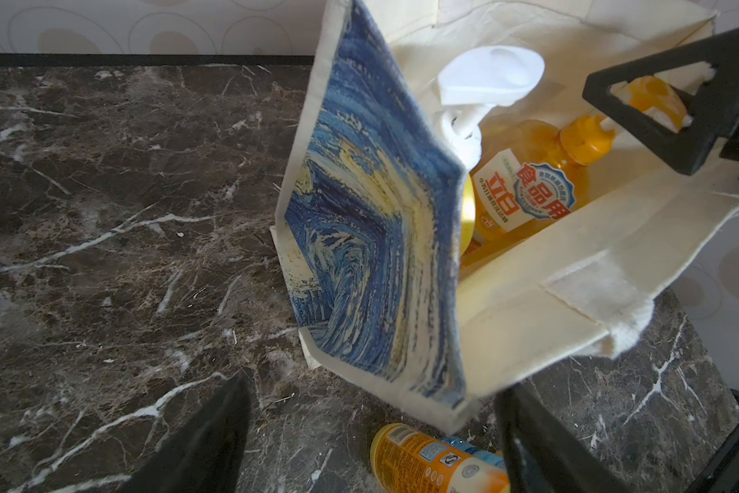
1. Looking at this image, if the gripper moves 4 inches forward, will the fingertips stop short of the big yellow bottle at column 416, row 463?
A: No B: Yes
A
2. Would carrying the white pump at column 494, row 74 to the big yellow bottle at column 416, row 463 move it farther from the camera or closer to the camera?
A: closer B: farther
B
3. From the wrist camera's view, toward which side should the white pump at column 494, row 74 be moved to get in line with the gripper?
A: right B: left
B
4. Say whether the big yellow bottle at column 416, row 463 appears up or down from the white pump at column 494, row 74 in the image.
A: up B: down
B
5. Relative to the big yellow bottle at column 416, row 463, is the gripper positioned on the left or the right in this image?
A: left B: right
A
